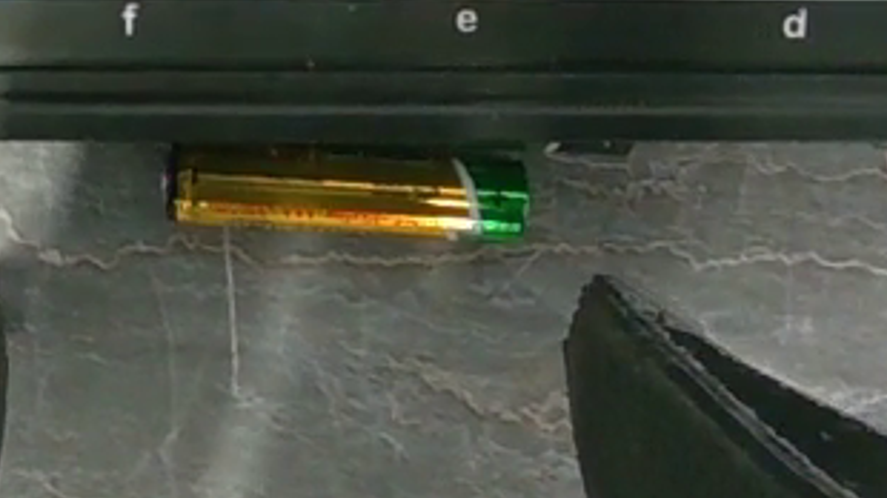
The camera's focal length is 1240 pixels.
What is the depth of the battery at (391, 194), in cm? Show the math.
Real span ≈ 4.2 cm
Opposite edges: (166, 186), (527, 199)
Span in the image = √((527 − 166)² + (199 − 186)²) = 361 px
Depth = focal length × real span / span in the image = 1240 × 4.2 / 361 = 14.4 cm
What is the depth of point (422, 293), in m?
0.155
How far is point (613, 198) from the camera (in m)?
0.155
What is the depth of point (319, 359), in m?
0.156
